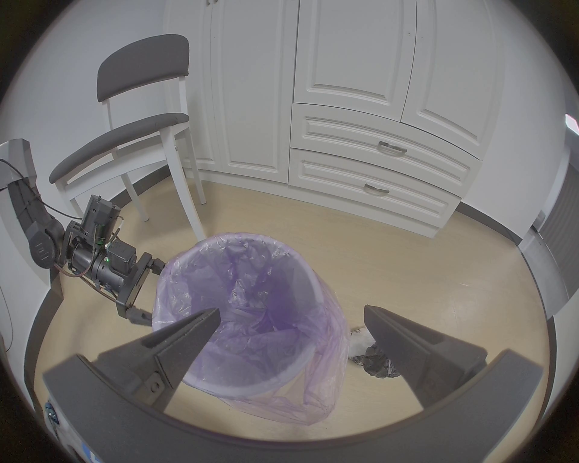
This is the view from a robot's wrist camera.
The spot at [148, 180] to the spot at [350, 121], how far, in inches? Round it. 51
Could you work out the distance between the spot at [262, 219] and the spot at [282, 253], in inches? Round it. 18
The spot at [262, 219] and the spot at [350, 121]: which is further from the camera? spot at [262, 219]
In this photo, does the spot at [347, 131] lie less than 9.2 inches from the point the shot was taken from? (Y/N) N
Compute the depth of the spot at [327, 133] in camera coordinates. (Unit: inches) Round it. 21
Could you check which is nearer to the camera, the spot at [330, 215] or the spot at [282, 253]? spot at [282, 253]
What is the distance between the camera and the spot at [148, 180], in inches? Round it. 34
Can you estimate how far the spot at [330, 215] is from the spot at [347, 131], in inches? Round it. 15
